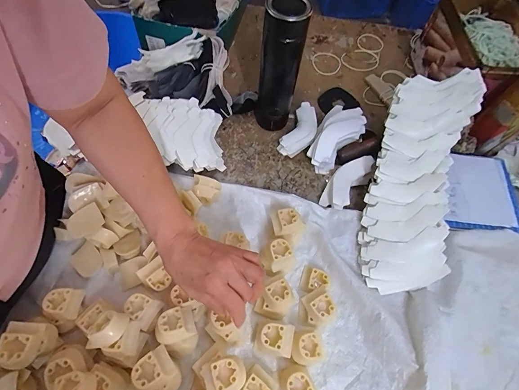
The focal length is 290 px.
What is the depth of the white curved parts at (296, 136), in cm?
56.5
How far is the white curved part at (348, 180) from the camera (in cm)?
51.3
